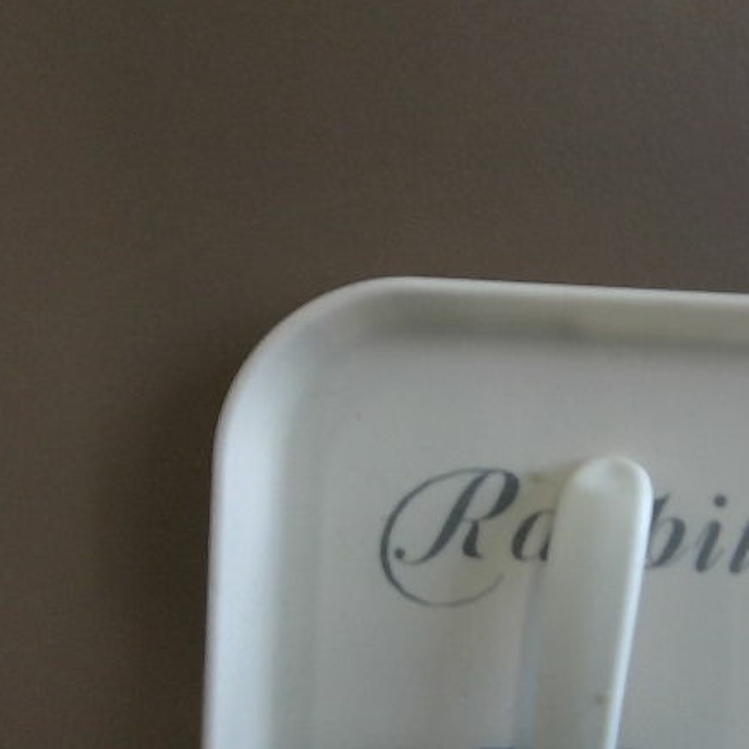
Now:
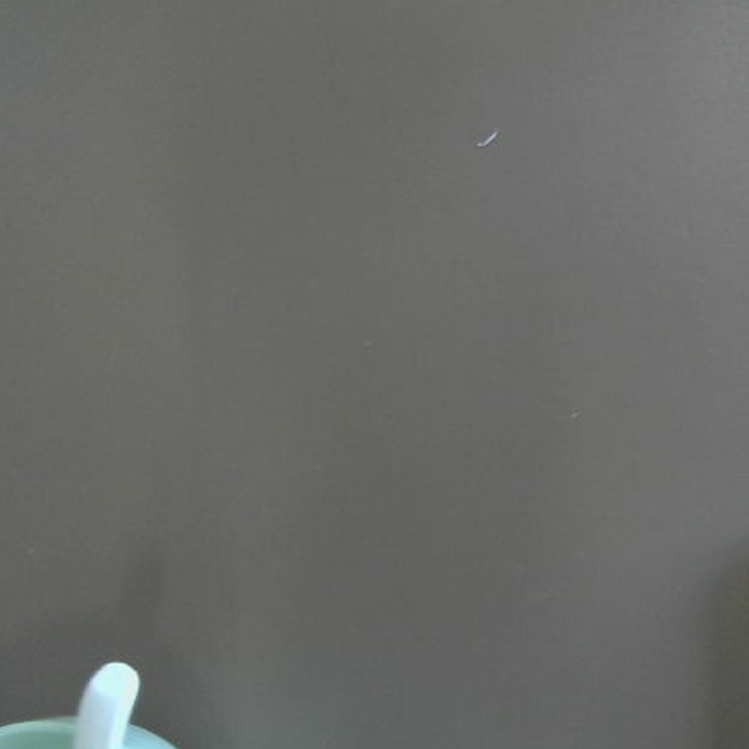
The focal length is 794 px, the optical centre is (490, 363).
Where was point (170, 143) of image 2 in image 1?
out of view
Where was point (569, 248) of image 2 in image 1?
out of view
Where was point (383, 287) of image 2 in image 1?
out of view
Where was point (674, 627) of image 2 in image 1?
[74, 491]
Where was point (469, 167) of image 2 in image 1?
out of view
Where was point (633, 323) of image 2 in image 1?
out of view
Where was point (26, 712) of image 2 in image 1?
out of view
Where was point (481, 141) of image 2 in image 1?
out of view
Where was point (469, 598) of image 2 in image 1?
out of view
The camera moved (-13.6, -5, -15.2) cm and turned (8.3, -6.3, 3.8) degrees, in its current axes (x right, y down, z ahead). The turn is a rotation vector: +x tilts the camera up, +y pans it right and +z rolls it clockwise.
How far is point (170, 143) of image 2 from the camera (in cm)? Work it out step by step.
Same point in image 1: out of view, so can't triangulate
Depth ≈ 36.7 cm
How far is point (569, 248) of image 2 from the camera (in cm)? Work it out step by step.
Same point in image 1: out of view, so can't triangulate
Depth ≈ 33.5 cm
